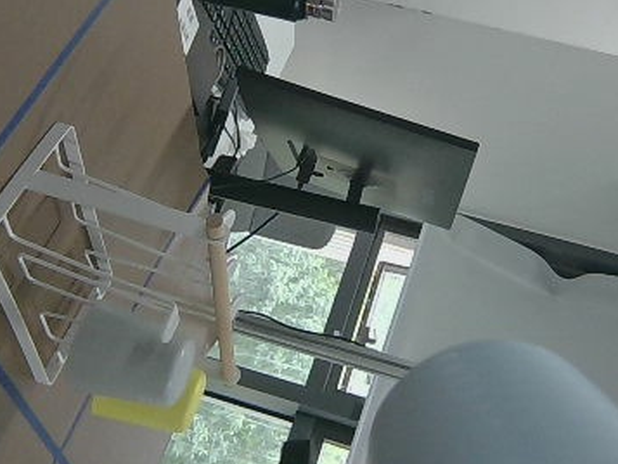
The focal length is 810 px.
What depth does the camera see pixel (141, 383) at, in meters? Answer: 0.639 m
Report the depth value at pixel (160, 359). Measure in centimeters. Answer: 62.7 cm
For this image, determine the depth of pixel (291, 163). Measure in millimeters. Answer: 1308 mm
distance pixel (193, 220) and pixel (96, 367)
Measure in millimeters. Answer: 144 mm
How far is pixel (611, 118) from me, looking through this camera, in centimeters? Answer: 242.2 cm
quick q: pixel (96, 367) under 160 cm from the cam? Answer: Yes
